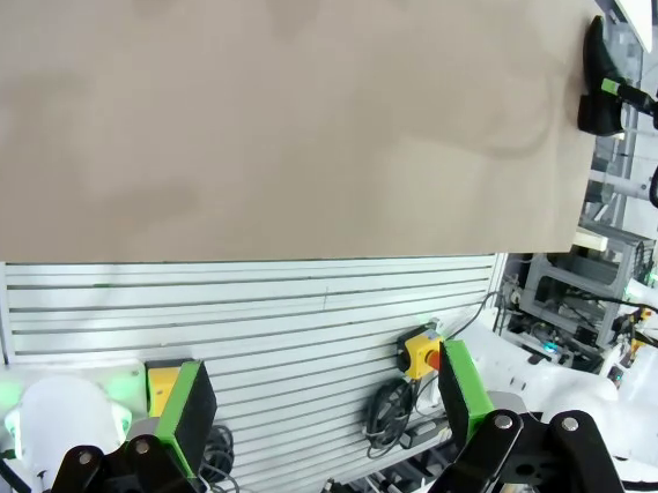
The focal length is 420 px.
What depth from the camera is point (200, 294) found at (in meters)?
0.552

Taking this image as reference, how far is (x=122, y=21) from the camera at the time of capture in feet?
0.918

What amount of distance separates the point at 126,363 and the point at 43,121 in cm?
35.7

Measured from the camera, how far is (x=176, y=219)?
36.2 centimetres

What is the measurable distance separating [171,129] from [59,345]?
1.078 feet

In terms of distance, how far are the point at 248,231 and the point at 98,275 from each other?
21.6 centimetres

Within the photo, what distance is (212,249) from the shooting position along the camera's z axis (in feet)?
1.284

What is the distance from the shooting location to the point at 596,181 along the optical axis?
214.3 centimetres

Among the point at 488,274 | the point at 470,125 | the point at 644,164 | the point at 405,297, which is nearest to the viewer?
the point at 470,125

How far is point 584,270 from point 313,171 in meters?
2.278

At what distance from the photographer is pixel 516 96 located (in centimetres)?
59.9

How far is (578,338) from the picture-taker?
2161 mm

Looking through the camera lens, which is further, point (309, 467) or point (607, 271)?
point (607, 271)

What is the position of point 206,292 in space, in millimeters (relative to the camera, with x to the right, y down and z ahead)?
(-167, 63, 555)

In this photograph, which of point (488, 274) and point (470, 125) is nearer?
point (470, 125)

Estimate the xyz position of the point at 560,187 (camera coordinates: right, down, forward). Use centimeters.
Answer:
(47.5, -12.0, 76.9)

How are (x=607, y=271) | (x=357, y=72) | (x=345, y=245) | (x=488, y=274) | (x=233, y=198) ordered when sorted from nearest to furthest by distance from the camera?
(x=233, y=198), (x=357, y=72), (x=345, y=245), (x=488, y=274), (x=607, y=271)

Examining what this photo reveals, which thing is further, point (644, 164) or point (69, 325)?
point (644, 164)

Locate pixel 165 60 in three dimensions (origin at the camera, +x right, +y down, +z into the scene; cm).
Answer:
(-13.7, -15.7, 31.3)

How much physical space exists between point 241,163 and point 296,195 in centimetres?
7.1

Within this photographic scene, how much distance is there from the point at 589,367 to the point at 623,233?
0.873 meters

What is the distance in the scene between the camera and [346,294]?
27.62 inches

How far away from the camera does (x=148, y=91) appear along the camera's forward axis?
31.3cm
